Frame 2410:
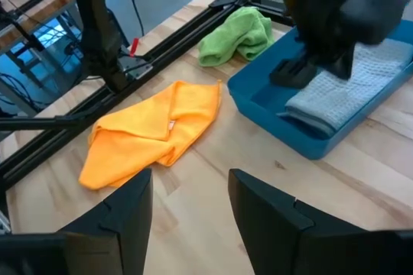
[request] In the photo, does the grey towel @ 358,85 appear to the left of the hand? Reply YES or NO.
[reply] NO.
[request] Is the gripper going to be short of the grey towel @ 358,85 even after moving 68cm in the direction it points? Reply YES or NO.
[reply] NO.
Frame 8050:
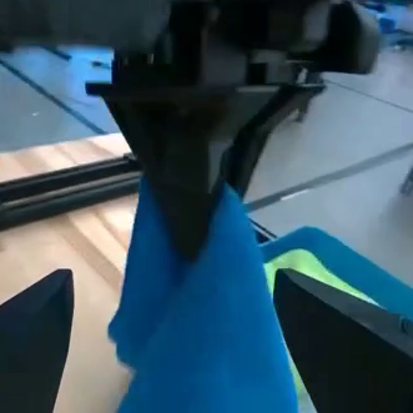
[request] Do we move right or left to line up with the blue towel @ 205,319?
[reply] Right.
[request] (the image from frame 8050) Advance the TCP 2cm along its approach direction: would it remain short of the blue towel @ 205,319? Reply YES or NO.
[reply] YES.
